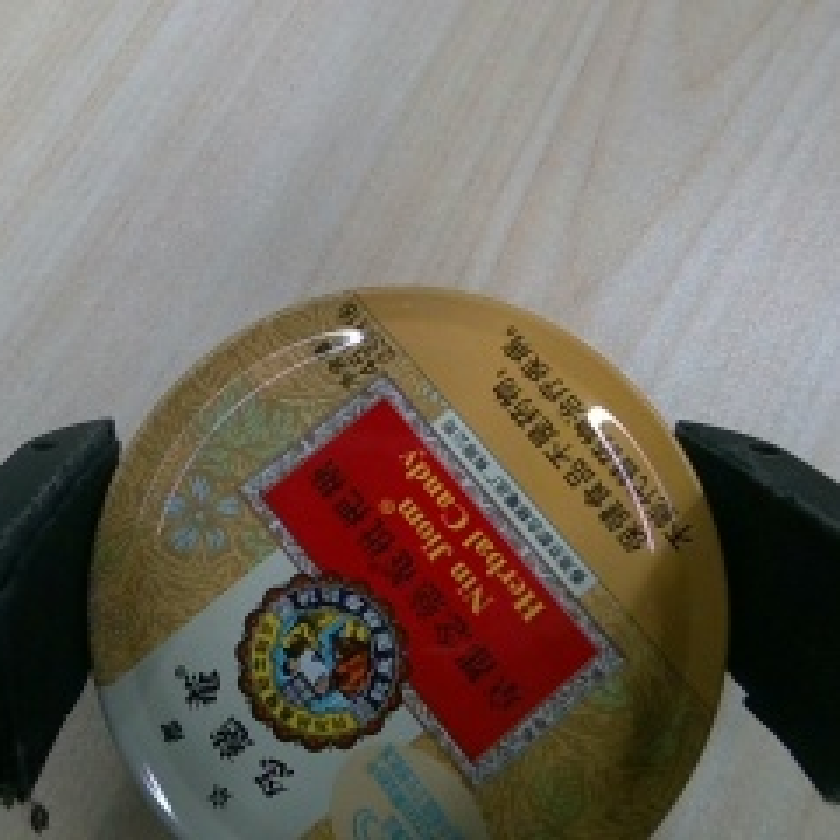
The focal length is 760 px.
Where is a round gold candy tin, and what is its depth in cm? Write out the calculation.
Position in the image: (411, 596)
Endpoints: (96, 561), (719, 561)
Apparent size = 719 - 96 = 623 px
Real size: about 6.3 cm
Distance from the camera = focal length * real size / apparent size = 760 * 6.3 / 623 = 7.7 cm
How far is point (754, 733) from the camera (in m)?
0.105
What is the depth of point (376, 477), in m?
0.075
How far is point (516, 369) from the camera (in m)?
0.077
